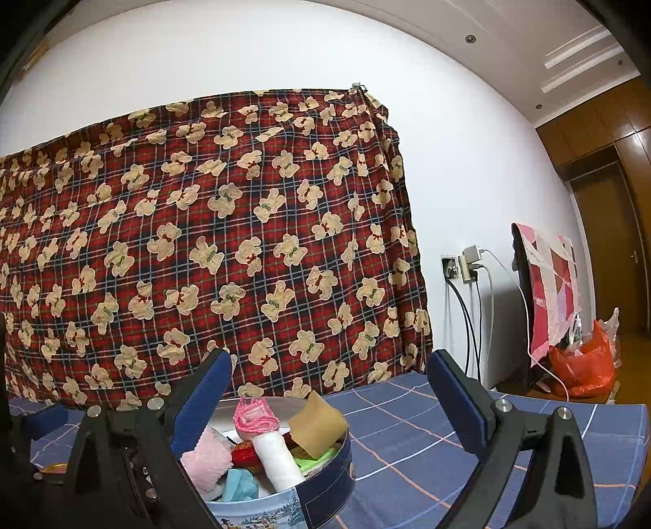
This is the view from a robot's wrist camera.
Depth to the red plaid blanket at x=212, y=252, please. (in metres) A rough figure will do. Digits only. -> 0.47
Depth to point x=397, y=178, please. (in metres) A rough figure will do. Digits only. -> 0.63
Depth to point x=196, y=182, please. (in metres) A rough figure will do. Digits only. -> 0.46
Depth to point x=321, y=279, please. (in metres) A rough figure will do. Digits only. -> 0.55
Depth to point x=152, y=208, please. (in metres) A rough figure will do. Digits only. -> 0.42
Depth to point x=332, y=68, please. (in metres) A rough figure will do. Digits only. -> 0.70
